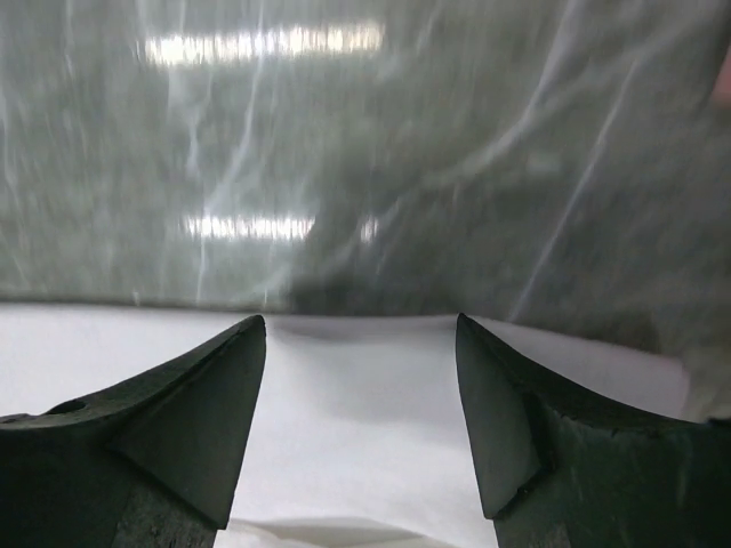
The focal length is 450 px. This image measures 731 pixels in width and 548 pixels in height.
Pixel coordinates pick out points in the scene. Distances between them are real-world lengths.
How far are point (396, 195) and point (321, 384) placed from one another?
0.081 meters

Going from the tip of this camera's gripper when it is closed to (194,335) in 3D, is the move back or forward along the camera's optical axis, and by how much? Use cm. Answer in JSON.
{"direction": "forward", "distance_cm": 2.3}

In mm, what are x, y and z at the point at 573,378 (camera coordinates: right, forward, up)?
(66, 148, -35)

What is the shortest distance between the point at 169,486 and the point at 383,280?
3.44 inches

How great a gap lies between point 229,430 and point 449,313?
0.251 ft

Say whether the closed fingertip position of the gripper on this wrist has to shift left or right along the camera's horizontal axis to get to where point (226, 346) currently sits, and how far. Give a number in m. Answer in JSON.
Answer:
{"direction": "left", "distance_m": 0.032}

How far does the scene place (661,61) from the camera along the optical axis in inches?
4.26

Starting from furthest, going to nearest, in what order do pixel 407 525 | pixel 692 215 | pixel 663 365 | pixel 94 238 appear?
1. pixel 407 525
2. pixel 94 238
3. pixel 663 365
4. pixel 692 215

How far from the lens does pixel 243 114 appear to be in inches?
5.29

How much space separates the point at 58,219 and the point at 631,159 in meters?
0.192

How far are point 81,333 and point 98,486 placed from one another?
0.493 feet

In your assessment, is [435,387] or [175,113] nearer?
[175,113]

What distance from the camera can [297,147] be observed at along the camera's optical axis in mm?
136

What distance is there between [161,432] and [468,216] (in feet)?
0.319

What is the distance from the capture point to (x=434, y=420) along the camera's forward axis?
0.557 ft

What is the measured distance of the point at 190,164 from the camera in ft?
0.475

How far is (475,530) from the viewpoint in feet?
0.619

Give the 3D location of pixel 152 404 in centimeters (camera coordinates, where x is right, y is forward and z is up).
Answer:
(-3.8, 7.7, -2.3)

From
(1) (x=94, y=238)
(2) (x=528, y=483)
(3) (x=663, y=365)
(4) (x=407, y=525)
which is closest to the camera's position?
(2) (x=528, y=483)

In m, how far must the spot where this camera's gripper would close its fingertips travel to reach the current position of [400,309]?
0.016

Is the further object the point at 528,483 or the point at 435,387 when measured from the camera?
the point at 435,387

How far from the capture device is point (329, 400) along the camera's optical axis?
0.575ft

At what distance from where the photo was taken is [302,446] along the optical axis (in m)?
0.189

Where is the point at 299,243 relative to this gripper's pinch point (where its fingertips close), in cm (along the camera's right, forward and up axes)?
(-1.9, 0.0, 2.8)

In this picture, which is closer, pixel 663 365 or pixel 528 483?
pixel 528 483

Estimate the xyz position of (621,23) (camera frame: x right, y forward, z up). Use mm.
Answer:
(59, 107, 60)

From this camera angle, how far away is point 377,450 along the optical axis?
0.182 metres
